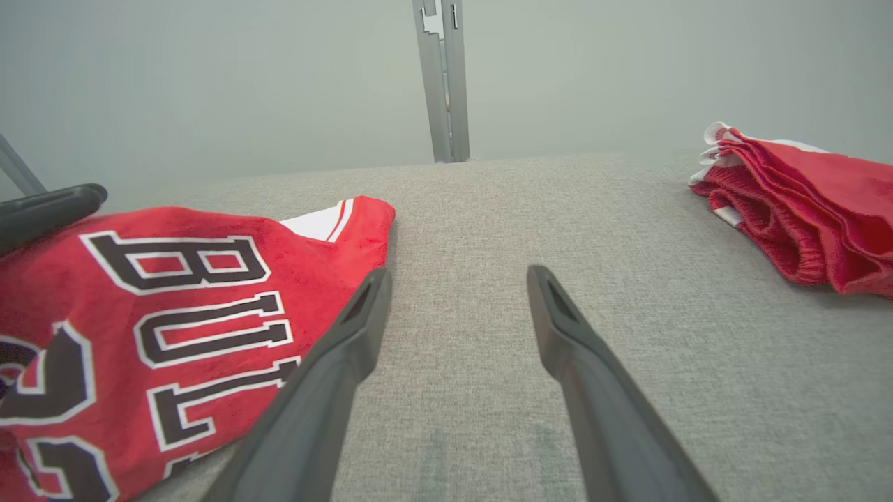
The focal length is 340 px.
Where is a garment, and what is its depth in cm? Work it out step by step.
Pixel: (171, 304)
Opposite edges: (189, 209), (203, 455)
Size in the image = √((203 - 189)² + (455 - 209)²) = 246 px
Physical size ≈ 11.4 cm
Depth = focal length × physical size / size in the image = 340 × 11.4 / 246 = 15.8 cm
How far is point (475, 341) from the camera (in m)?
0.19
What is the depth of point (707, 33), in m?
0.54
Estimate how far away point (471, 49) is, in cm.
58.6
